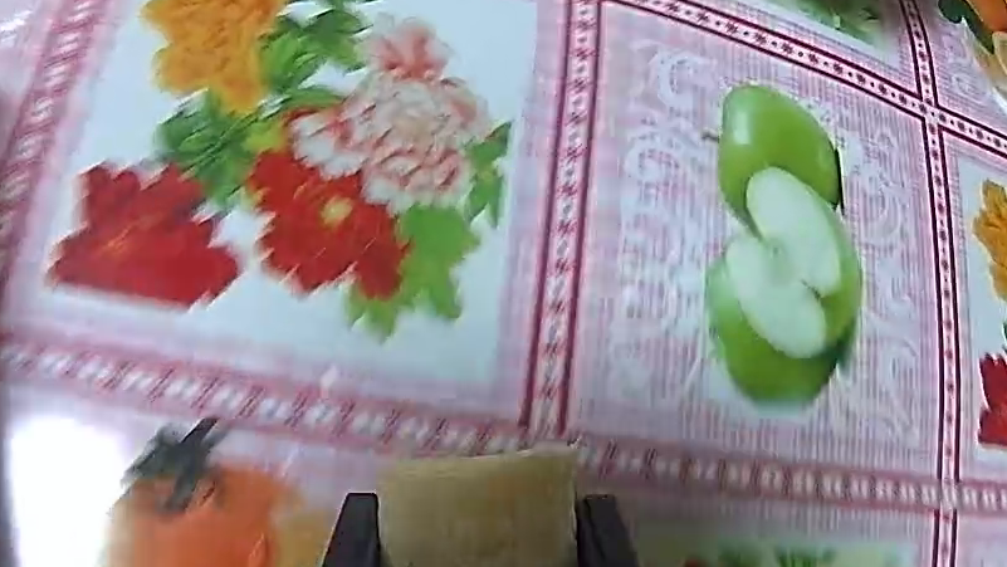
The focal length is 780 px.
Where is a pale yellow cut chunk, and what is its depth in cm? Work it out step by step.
Position in the image: (478, 534)
Edge pixels: (384, 548), (573, 534)
Span in the image = sqrt((573 - 384)**2 + (548 - 534)**2) = 190 px
Real span ~ 2.7 cm
Depth = focal length * real span / span in the image = 780 * 2.7 / 190 = 11.1 cm
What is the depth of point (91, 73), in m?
0.16
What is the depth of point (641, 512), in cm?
16.4
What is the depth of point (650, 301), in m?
0.18
